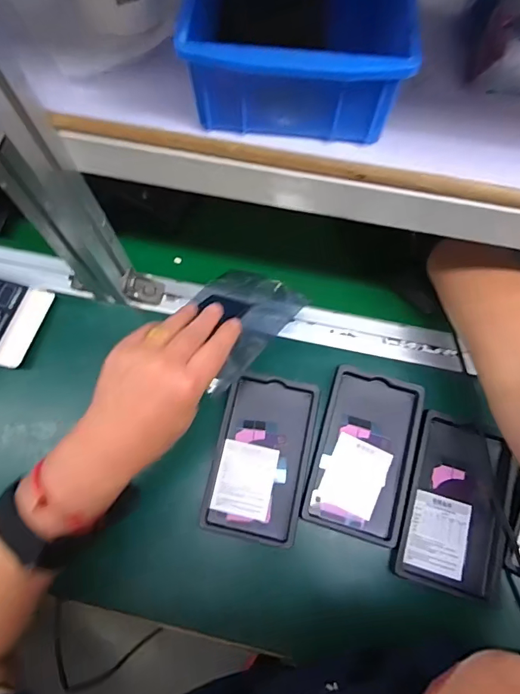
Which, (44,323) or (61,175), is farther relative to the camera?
(44,323)

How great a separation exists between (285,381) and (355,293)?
15.5cm

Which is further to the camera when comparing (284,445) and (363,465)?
(363,465)

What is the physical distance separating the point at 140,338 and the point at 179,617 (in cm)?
28.3

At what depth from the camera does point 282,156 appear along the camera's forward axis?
295mm

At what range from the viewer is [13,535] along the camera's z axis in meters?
0.29

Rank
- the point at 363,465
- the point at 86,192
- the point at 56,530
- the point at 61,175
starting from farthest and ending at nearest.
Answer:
the point at 363,465 > the point at 86,192 > the point at 61,175 > the point at 56,530

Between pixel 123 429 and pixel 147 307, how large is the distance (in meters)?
0.23

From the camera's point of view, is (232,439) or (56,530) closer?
(56,530)

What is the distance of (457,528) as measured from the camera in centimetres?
42.5

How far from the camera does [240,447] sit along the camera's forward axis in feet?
1.46

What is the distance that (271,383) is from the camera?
47.2cm

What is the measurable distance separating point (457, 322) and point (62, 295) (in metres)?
0.42

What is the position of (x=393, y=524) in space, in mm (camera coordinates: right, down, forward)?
(128, 169, 423)

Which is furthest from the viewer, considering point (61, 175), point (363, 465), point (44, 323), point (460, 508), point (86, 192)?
point (363, 465)

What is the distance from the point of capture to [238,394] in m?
0.47

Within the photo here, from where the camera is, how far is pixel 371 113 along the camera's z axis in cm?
26.2

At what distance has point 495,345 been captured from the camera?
0.37 m

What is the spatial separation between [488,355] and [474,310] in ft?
0.13

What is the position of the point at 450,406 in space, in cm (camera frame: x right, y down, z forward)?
(19.6, 6.1, 45.6)

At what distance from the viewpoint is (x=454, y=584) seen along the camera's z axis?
0.41 meters

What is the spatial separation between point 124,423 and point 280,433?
0.666 feet

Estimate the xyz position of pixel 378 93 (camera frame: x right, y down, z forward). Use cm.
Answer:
(6.8, -14.4, 24.9)
